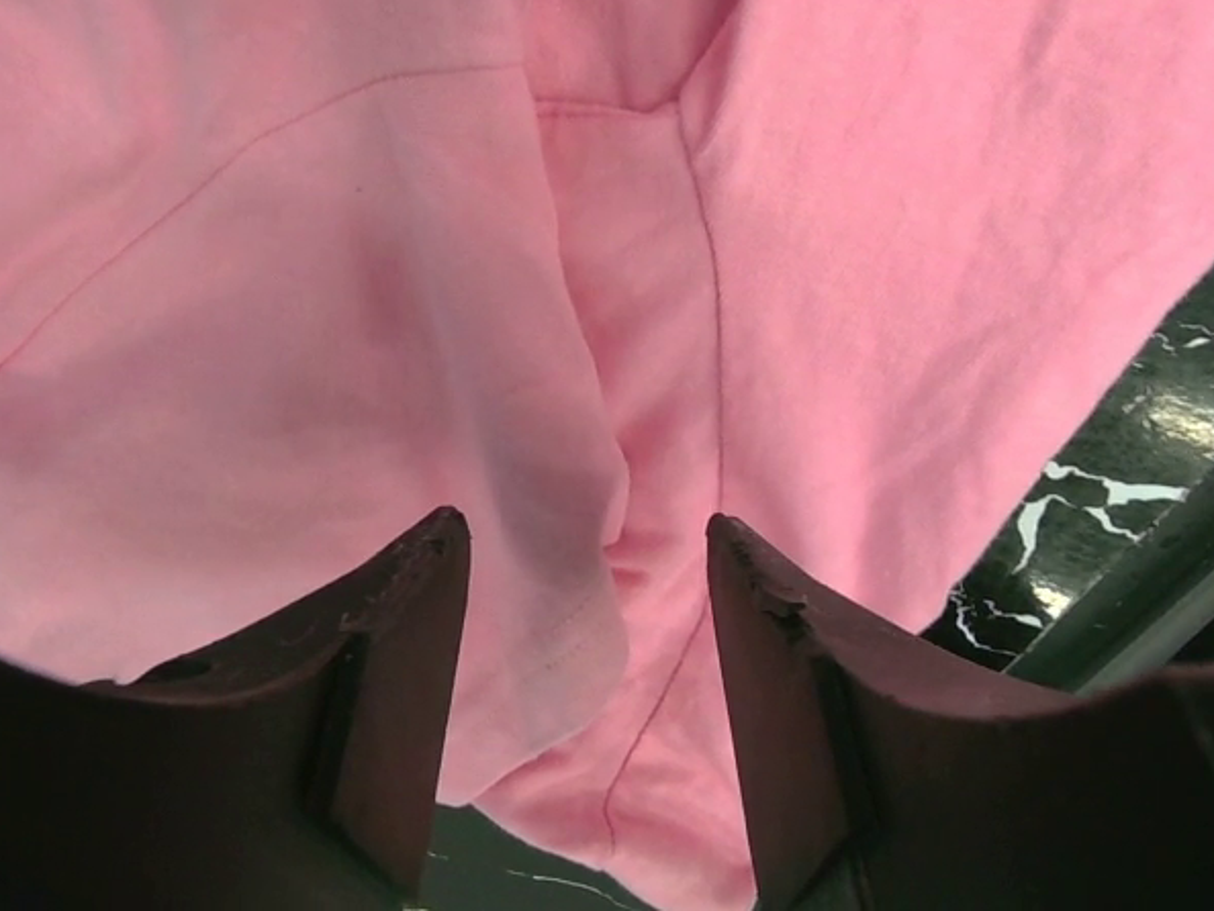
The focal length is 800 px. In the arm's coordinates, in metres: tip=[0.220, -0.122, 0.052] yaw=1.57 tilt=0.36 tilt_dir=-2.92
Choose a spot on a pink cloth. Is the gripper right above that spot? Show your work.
Pink cloth: pixel (587, 237)
Going straight down, the gripper lands at: (599, 484)
Gap right in the picture ≈ -0.004 m
Gap up in the picture ≈ 0.047 m
Picture right, in the arm's axes = (cos(yaw), sin(yaw)) = (cos(1.57), sin(1.57)) = (0.001, 1.000)
Picture up, in the arm's axes = (-sin(yaw), cos(yaw)) = (-1.000, 0.001)
Move = gap right × picture right + gap up × picture up = -0.004 × (0.001, 1.000) + 0.047 × (-1.000, 0.001) = (-0.047, -0.004) m
Goal = tip + move = (0.220, -0.122) + (-0.047, -0.004) = (0.173, -0.126) m
Length of the move = √((-0.047)² + (-0.004)²) = 0.047 m
Lined up (within 0.02 m)? 0.047 ≥ 0.02, so no
